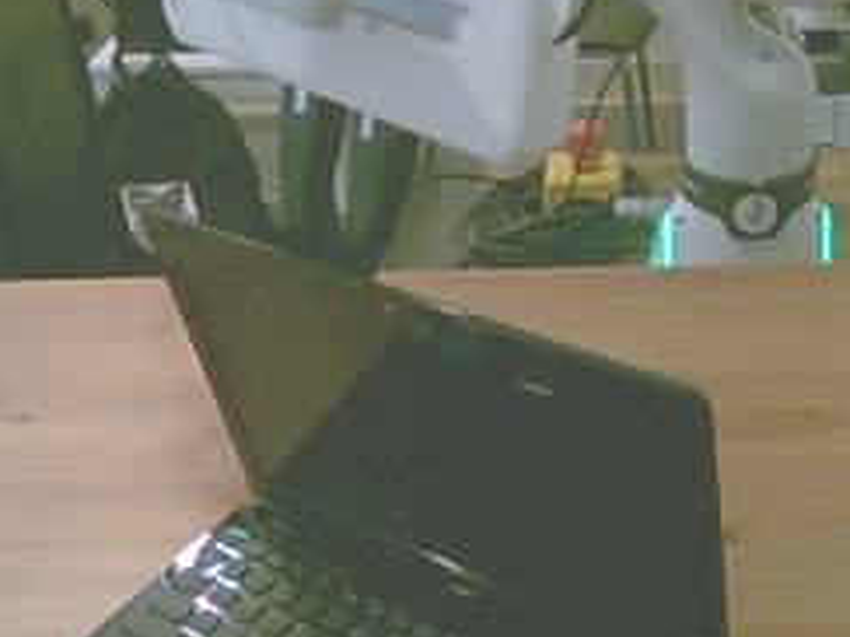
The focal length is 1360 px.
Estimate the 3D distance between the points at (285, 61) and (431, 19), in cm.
8.0
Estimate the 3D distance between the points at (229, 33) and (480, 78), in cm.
13.5
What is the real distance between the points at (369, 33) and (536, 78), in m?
0.077
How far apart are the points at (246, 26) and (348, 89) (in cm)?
6.0
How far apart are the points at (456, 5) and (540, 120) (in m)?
0.053
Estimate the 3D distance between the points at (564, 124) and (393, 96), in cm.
6.8
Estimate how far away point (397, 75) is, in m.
0.525
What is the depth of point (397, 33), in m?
0.520
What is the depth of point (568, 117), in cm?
51.9
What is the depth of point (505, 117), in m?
0.500
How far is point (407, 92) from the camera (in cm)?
52.5
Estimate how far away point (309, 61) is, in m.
0.551
